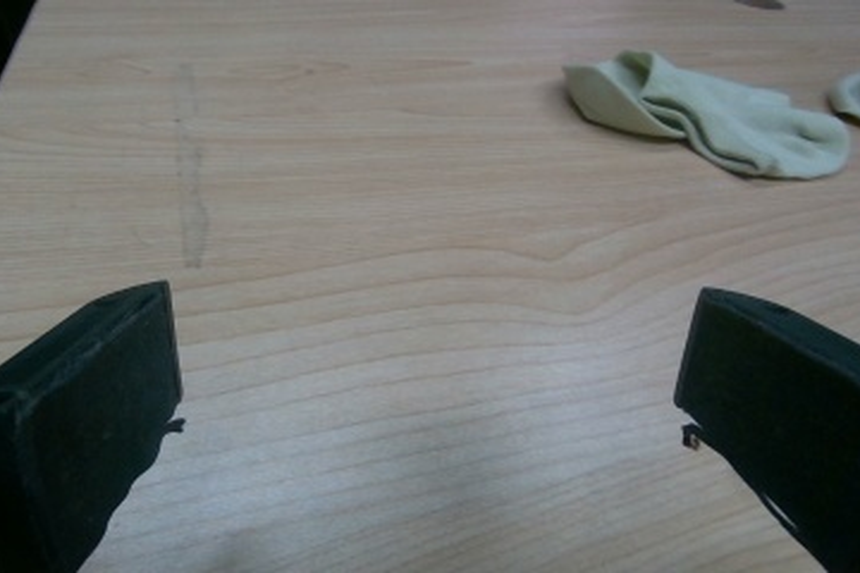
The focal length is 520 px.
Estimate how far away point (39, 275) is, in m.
0.161
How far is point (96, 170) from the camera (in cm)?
20.1
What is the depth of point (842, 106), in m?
0.298
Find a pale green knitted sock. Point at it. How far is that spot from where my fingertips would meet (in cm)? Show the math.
Where the fingertips would meet: at (424, 321), depth ≈ 11.4 cm
Pale green knitted sock: at (768, 139), depth ≈ 25.0 cm
Forward = object depth − fingertip depth = 25.0 − 11.4 = 13.6 cm
Right of the fingertips ≈ 17.9 cm
Down from the fingertips ≈ -7.9 cm
Distance = √(forward² + right² + down²) = √(13.6² + 17.9² + (-7.9)²) = 23.8 cm
